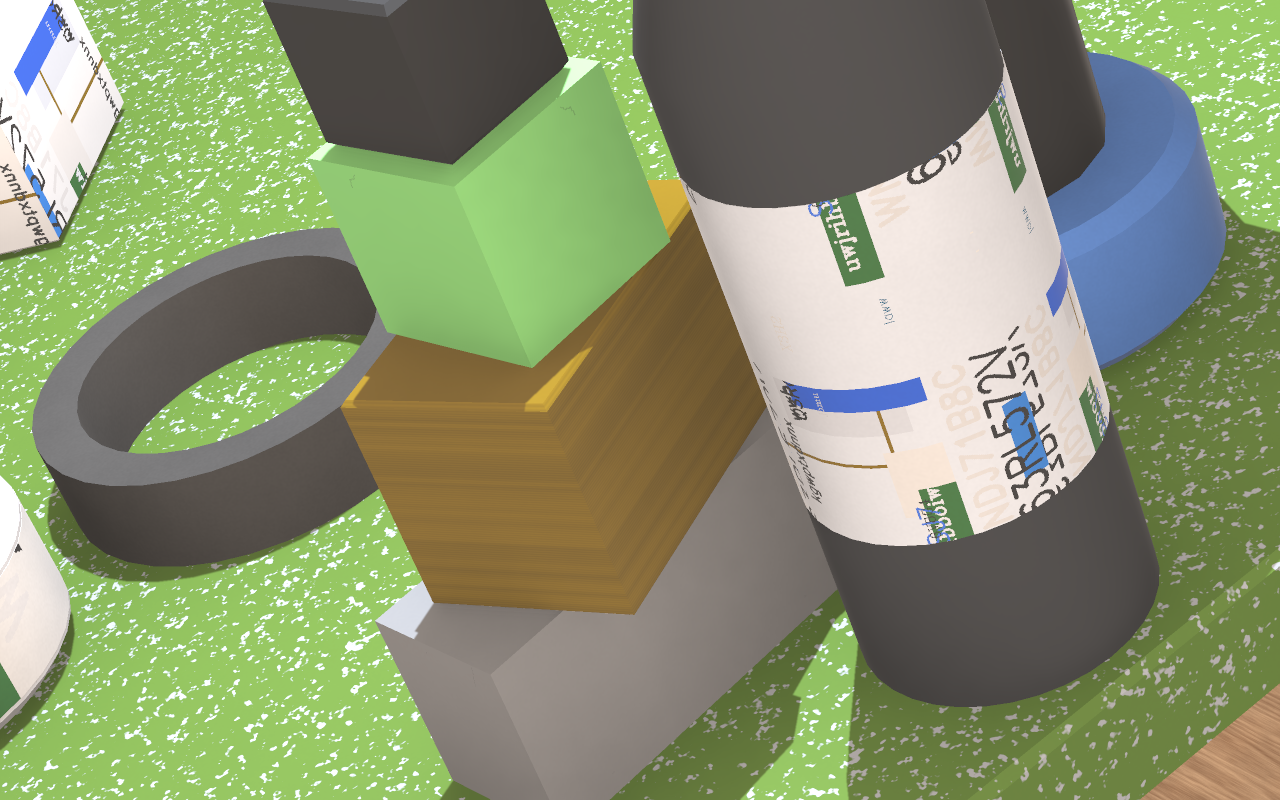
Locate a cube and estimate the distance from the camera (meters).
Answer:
(502, 223), 0.550 meters

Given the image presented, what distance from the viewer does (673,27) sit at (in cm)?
52.3

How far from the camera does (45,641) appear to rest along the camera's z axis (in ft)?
2.276

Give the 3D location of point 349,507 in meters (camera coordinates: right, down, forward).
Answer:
(-0.066, 0.024, 0.716)

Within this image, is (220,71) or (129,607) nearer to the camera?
(129,607)

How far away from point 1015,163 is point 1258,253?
0.152 meters

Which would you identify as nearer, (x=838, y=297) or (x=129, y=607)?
(x=838, y=297)

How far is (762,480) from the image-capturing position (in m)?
0.612

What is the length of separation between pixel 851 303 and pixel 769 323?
0.060 feet

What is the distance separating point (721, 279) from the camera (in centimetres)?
56.0

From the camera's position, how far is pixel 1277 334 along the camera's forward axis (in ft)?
2.145

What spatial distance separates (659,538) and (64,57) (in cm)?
37.5

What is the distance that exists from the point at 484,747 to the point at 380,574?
98mm

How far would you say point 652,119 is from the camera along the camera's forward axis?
81.7 centimetres

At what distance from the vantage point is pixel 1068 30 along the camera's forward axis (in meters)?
0.651

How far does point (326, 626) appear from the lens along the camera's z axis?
68.2cm

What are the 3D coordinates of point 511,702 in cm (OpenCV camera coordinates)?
(-2.4, 5.6, 58.2)

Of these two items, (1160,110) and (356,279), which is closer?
(1160,110)
